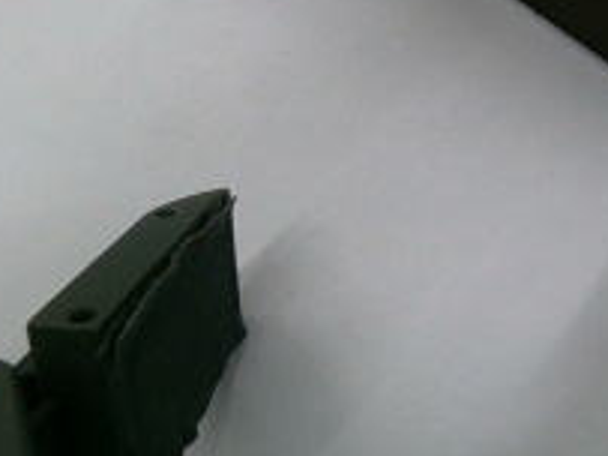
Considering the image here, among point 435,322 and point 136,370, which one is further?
point 435,322

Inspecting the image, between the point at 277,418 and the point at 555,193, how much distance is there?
0.192 ft

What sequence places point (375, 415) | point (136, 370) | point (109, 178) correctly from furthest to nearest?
1. point (109, 178)
2. point (375, 415)
3. point (136, 370)

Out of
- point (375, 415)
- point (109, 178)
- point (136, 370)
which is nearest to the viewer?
point (136, 370)

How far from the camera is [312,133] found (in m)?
0.120

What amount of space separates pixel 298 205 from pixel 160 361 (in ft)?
0.155

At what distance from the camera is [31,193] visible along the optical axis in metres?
0.125

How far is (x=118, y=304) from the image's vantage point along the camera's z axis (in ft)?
0.222

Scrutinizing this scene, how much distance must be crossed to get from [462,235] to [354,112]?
32mm

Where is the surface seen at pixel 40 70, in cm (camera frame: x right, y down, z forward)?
(-5.1, -3.1, 13.6)

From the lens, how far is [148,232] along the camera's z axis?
82 millimetres

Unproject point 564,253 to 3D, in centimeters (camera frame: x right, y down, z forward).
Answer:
(4.3, 0.4, 10.3)

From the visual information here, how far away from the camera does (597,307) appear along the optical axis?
98 mm

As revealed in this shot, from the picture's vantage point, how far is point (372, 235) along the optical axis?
0.361 ft

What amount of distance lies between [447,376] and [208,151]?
0.059 metres

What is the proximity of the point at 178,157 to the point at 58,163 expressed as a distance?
0.071 ft

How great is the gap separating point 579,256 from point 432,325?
27 mm

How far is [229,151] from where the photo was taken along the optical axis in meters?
0.122

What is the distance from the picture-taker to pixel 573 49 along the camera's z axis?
11.8 centimetres

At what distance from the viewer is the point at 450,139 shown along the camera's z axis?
11.5cm

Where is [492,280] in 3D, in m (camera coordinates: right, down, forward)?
(0.031, 0.009, 0.103)

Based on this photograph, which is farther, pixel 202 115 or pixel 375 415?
pixel 202 115

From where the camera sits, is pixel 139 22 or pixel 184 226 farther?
pixel 139 22
